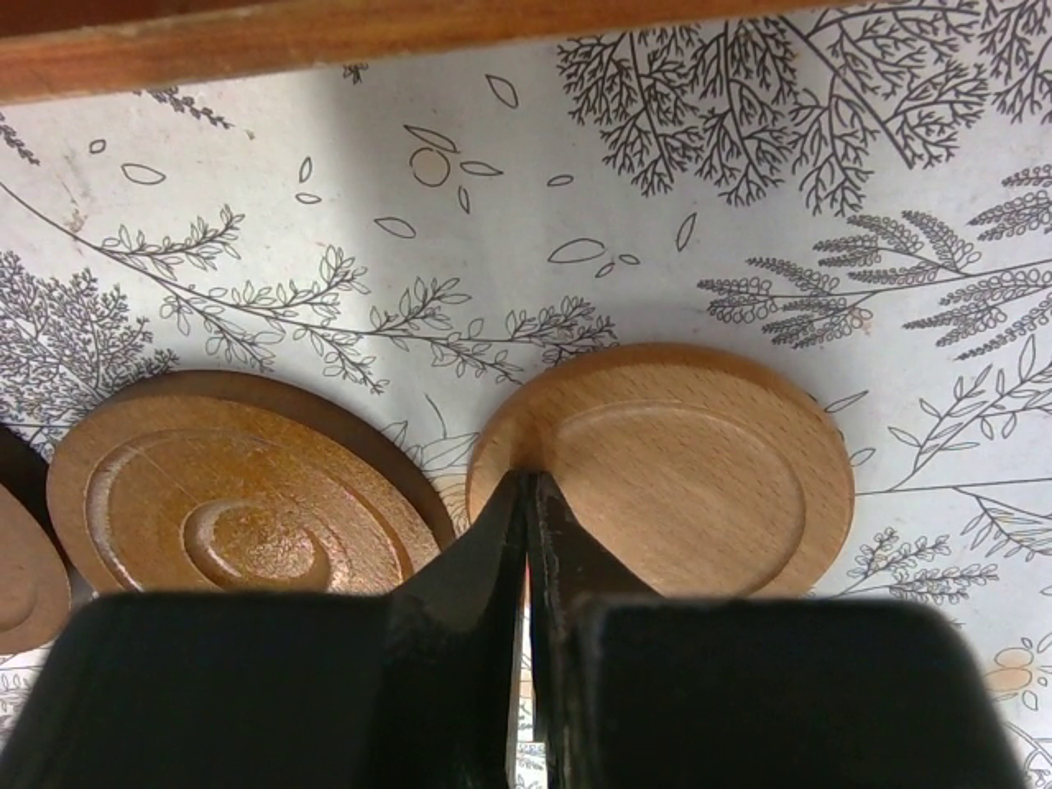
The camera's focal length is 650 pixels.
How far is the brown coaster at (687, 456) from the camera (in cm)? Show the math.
Physical size ≈ 8.3 cm
Edge pixels: (509, 398), (845, 533)
Size in pixels = sqrt((845 - 509)^2 + (533 - 398)^2) = 362 px
Depth = focal length * physical size / size in pixels = 650 * 8.3 / 362 = 14.9 cm
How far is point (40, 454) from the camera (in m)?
0.17
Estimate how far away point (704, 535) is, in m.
0.15
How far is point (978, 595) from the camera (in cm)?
16.5
